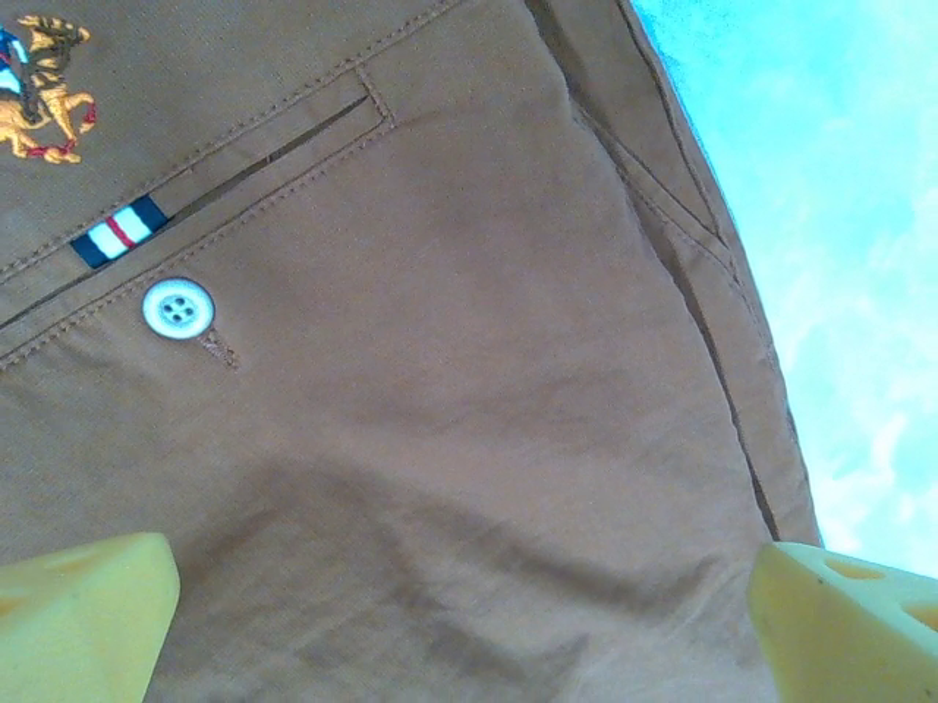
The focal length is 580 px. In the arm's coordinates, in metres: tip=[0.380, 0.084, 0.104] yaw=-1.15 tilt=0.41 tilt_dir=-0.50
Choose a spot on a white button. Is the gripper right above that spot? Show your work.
White button: pixel (178, 308)
Going straight down, the gripper lands at: (370, 410)
Gap right in the image ≈ -0.051 m
Gap up in the image ≈ 0.033 m
Image right, in the arm's axes = (cos(yaw), sin(yaw)) = (cos(-1.15), sin(-1.15)) = (0.408, -0.913)
Image up, in the arm's axes = (-sin(yaw), cos(yaw)) = (0.913, 0.408)
Move = gap right × image right + gap up × image up = -0.051 × (0.408, -0.913) + 0.033 × (0.913, 0.408) = (0.009, 0.060) m
Goal = tip + move = (0.380, 0.084) + (0.009, 0.060) = (0.389, 0.144) m
Distance to move = √(0.009² + 0.060²) = 0.061 m
Lined up (within 0.02 m)? 0.061 ≥ 0.02, so no
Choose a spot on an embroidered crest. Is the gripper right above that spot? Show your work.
Embroidered crest: pixel (44, 88)
Going straight down, the gripper lands at: (370, 410)
Gap right in the image ≈ -0.075 m
Gap up in the image ≈ 0.085 m
Image right, in the arm's axes = (cos(yaw), sin(yaw)) = (cos(-1.15), sin(-1.15)) = (0.408, -0.913)
Image up, in the arm's axes = (-sin(yaw), cos(yaw)) = (0.913, 0.408)
Move = gap right × image right + gap up × image up = -0.075 × (0.408, -0.913) + 0.085 × (0.913, 0.408) = (0.047, 0.103) m
Goal = tip + move = (0.380, 0.084) + (0.047, 0.103) = (0.427, 0.187) m
Distance to move = √(0.047² + 0.103²) = 0.113 m
Lined up (within 0.02 m)? 0.113 ≥ 0.02, so no
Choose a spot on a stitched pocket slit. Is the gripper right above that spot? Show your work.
Stitched pocket slit: pixel (220, 170)
Going straight down, the gripper lands at: (370, 410)
Gap right in the image ≈ -0.038 m
Gap up in the image ≈ 0.069 m
Image right, in the arm's axes = (cos(yaw), sin(yaw)) = (cos(-1.15), sin(-1.15)) = (0.408, -0.913)
Image up, in the arm's axes = (-sin(yaw), cos(yaw)) = (0.913, 0.408)
Move = gap right × image right + gap up × image up = -0.038 × (0.408, -0.913) + 0.069 × (0.913, 0.408) = (0.047, 0.063) m
Goal = tip + move = (0.380, 0.084) + (0.047, 0.063) = (0.427, 0.147) m
Distance to move = √(0.047² + 0.063²) = 0.079 m
Lined up (within 0.02 m)? 0.079 ≥ 0.02, so no
